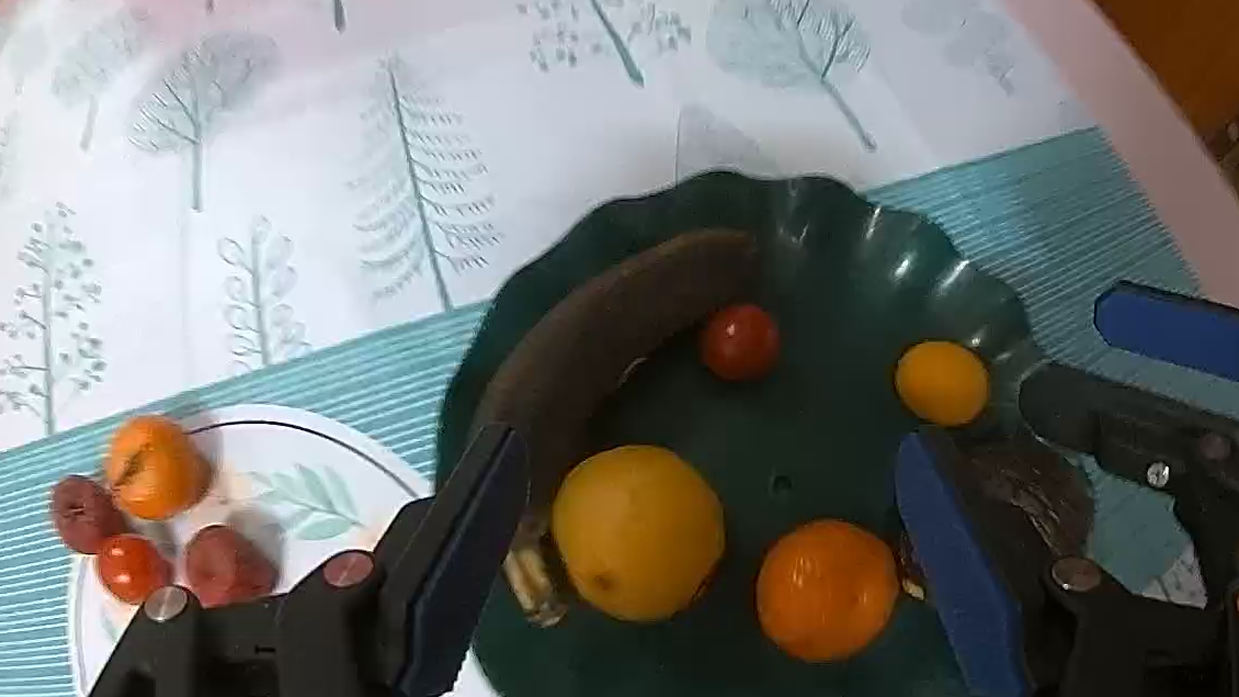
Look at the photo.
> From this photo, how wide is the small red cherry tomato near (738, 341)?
2.8 centimetres
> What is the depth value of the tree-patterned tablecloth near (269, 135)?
27.1 centimetres
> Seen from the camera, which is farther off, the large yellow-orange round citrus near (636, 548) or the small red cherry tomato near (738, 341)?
the small red cherry tomato
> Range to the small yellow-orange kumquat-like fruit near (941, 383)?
23.4 centimetres
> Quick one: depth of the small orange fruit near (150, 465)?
16.8 centimetres
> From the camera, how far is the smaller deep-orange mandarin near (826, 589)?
18.1 centimetres
